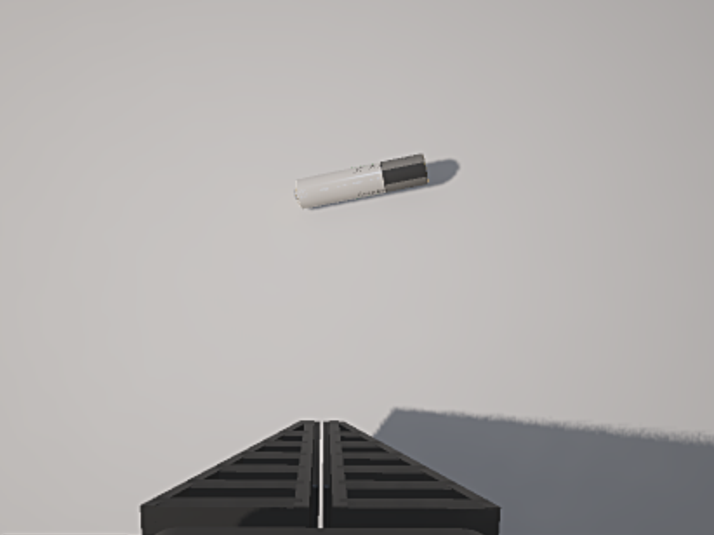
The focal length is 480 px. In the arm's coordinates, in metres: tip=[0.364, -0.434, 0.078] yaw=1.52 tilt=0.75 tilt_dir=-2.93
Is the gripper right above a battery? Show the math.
Battery: pixel (362, 181)
Going straight down, the gripper lands at: (332, 459)
Error right in the picture ~ 0.013 m
Error up in the picture ~ 0.085 m
Picture right, in the arm's axes = (cos(yaw), sin(yaw)) = (cos(1.52), sin(1.52)) = (0.051, 0.999)
Picture up, in the arm's axes = (-sin(yaw), cos(yaw)) = (-0.999, 0.051)
Move = error right * picture right + error up * picture up = 0.013 * (0.051, 0.999) + 0.085 * (-0.999, 0.051) = (-0.084, 0.017) m
Goal = tip + move = (0.364, -0.434) + (-0.084, 0.017) = (0.280, -0.417) m
Distance to move = sqrt((-0.084)**2 + 0.017**2) = 0.086 m
Lined up (within 0.02 m)? 0.086 >= 0.02, so no
